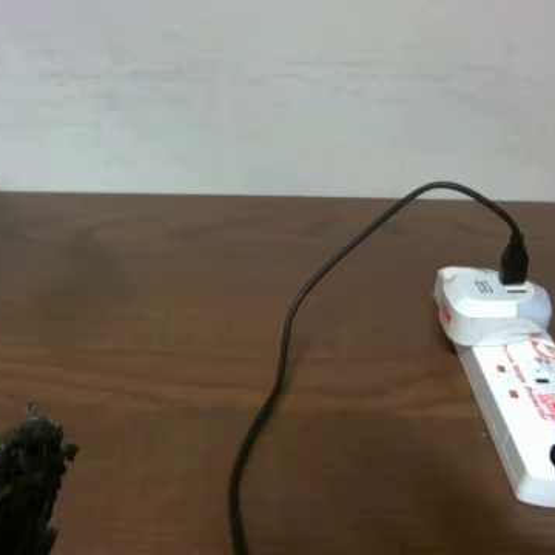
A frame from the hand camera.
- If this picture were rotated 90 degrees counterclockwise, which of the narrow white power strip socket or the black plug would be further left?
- The black plug.
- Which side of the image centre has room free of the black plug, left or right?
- Left.
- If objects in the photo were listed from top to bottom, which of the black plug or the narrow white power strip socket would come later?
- The narrow white power strip socket.
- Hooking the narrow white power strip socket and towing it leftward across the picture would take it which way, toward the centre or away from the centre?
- Toward the centre.
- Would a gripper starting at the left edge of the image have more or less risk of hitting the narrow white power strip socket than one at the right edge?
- Less.
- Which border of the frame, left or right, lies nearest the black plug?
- Right.
